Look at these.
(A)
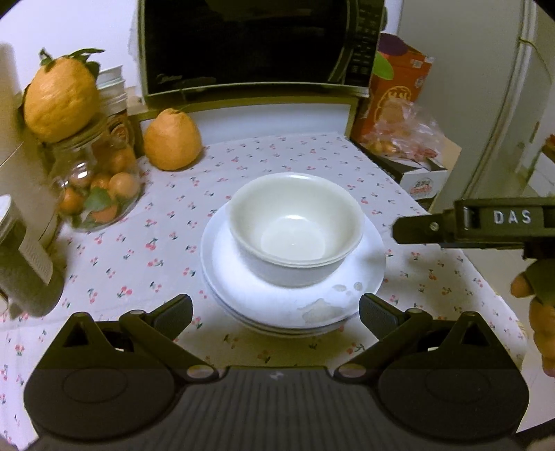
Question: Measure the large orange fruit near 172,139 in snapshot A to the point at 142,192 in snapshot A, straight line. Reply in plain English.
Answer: About 0.088 meters.

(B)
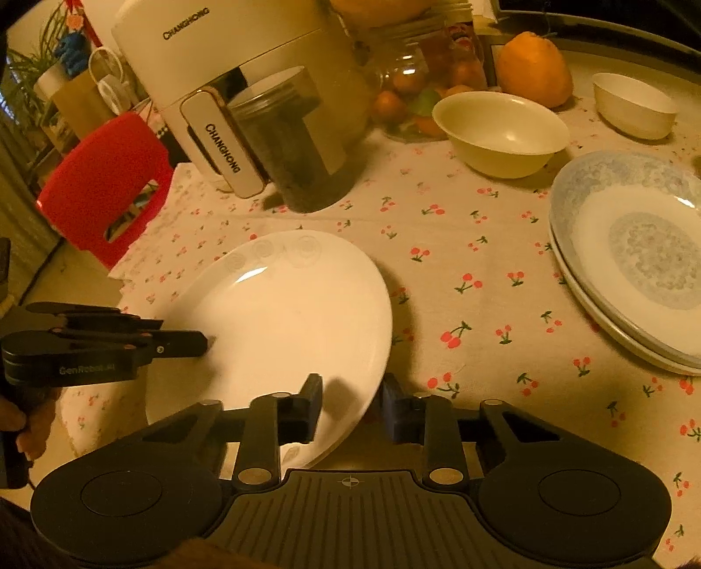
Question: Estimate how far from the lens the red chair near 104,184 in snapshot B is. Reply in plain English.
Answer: Close to 0.486 meters.

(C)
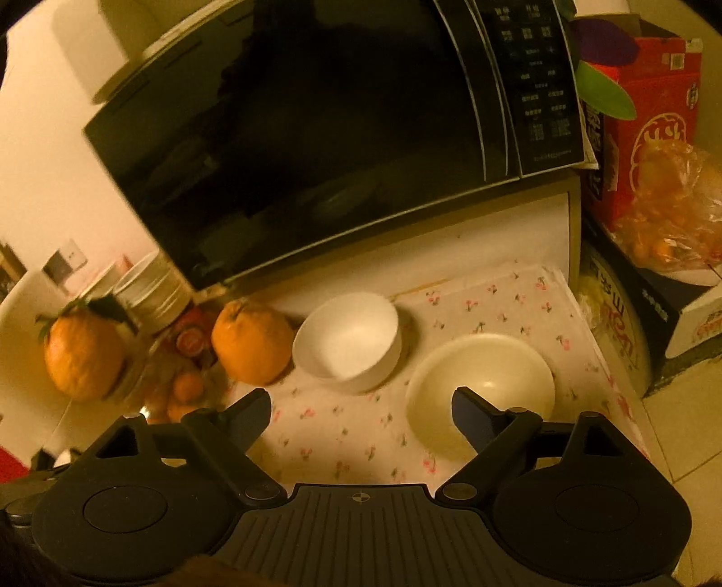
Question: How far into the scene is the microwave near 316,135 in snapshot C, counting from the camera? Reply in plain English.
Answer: Approximately 0.241 meters.

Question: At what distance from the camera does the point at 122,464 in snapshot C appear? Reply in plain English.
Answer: 0.054 meters from the camera.

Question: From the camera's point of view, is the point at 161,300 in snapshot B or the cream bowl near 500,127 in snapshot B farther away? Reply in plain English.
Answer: The point at 161,300 in snapshot B is the farther one.

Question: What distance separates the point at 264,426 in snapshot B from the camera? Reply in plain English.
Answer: Looks like 0.077 meters.

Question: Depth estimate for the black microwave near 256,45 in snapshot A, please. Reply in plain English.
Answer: The black microwave near 256,45 in snapshot A sits about 0.330 meters away.

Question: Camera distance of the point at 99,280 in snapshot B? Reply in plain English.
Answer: 0.480 meters from the camera.

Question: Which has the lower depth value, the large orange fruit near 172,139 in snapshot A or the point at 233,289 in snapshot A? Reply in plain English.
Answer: Looks like the point at 233,289 in snapshot A.

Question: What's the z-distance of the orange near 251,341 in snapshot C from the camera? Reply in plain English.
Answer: 0.341 meters or so.

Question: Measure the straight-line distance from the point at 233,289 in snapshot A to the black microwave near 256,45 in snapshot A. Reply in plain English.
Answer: About 0.369 meters, straight-line.

